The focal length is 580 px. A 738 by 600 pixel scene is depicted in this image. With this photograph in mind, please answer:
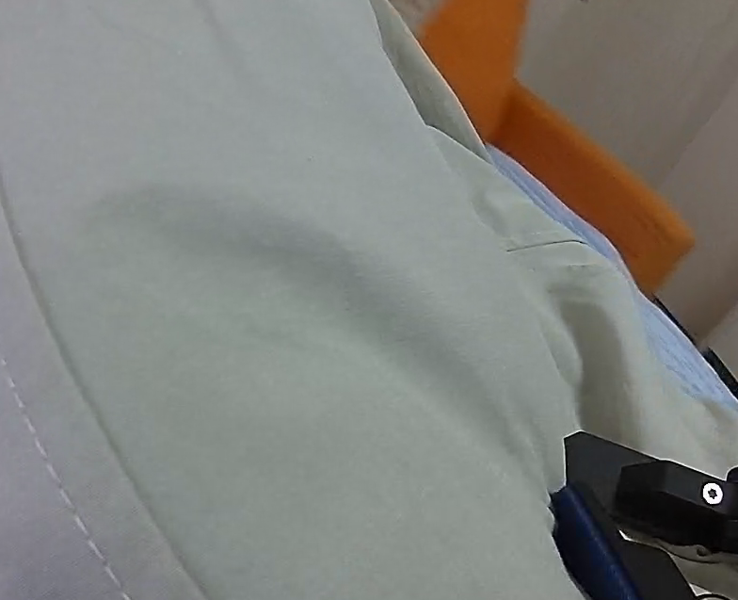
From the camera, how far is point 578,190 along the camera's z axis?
0.982 metres

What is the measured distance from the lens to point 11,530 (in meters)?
0.061

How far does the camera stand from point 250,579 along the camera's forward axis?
0.063 m

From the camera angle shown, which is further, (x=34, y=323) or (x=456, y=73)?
(x=456, y=73)

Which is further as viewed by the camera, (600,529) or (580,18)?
(580,18)

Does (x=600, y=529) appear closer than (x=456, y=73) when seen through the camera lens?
Yes

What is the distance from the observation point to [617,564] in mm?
81

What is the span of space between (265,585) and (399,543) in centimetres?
2.1

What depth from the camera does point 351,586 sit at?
68mm

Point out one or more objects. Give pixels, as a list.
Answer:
- large pale green garment (231,368)

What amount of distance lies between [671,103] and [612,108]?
11.74 inches

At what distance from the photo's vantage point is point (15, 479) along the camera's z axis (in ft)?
0.208

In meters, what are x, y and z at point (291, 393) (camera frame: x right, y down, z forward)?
(-0.012, 0.014, 0.085)

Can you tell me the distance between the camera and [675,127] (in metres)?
2.093

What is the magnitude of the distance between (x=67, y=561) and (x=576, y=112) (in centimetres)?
212.6

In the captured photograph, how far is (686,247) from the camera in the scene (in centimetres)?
91.5

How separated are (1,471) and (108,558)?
2.1 cm

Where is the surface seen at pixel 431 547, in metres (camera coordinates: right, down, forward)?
(0.009, 0.035, 0.077)
